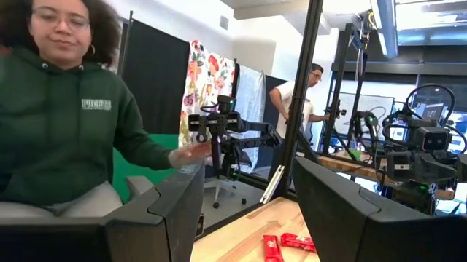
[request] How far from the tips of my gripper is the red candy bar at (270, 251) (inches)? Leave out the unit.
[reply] 17.0
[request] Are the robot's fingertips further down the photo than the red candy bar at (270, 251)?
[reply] no
